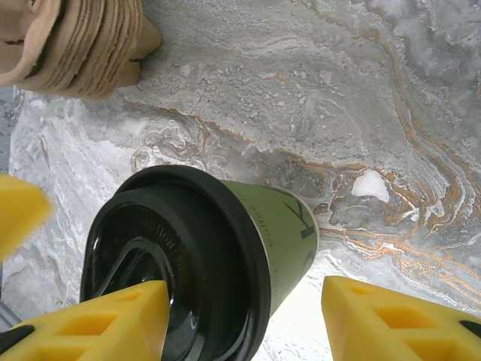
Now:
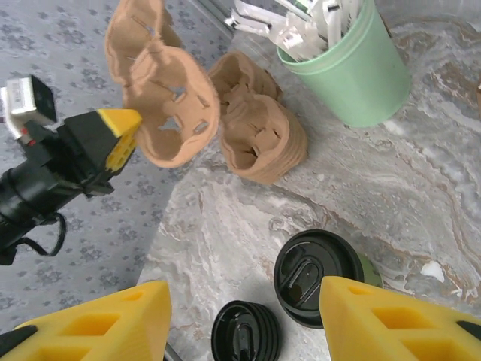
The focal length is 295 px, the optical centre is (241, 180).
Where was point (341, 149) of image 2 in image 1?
[207, 13]
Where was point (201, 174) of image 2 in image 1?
[36, 111]
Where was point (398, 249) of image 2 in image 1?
[314, 161]
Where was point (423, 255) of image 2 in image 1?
[353, 163]
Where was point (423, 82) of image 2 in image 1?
out of view
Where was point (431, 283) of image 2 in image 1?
[370, 208]
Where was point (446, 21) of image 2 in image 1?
out of view
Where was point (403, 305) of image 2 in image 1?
on the gripper
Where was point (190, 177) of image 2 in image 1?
[25, 118]
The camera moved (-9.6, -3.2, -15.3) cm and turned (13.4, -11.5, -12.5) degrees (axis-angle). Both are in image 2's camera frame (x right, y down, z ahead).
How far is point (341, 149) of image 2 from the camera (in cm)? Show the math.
In image 1: (207, 13)
Lens distortion: small
Without the rotation = (207, 13) rotated by (-13.4, 11.5, 12.5) degrees = (293, 97)
Parallax in y = 97 - 149 = -52 px
Pixels from centre = 97 - 180 = -83 px
Depth = (focal length * move down - pixels from centre * move ahead) / parallax = (295 * (-3.2) - (-83) * (-15.3)) / (-52) = (-944 - 1269.9) / (-52) = -2213.9 / (-52) = 42.6 cm
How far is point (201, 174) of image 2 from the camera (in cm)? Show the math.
In image 1: (36, 111)
Lens distortion: small
Without the rotation = (36, 111) rotated by (-13.4, 11.5, 12.5) degrees = (129, 153)
Parallax in x = 129 - 201 = -72 px
Pixels from centre = 129 - 241 = -112 px
Depth = (focal length * move right - pixels from centre * move ahead) / parallax = (295 * (-9.6) - (-112) * (-15.3)) / (-72) = (-2832 - 1713.6) / (-72) = -4545.6 / (-72) = 63.1 cm
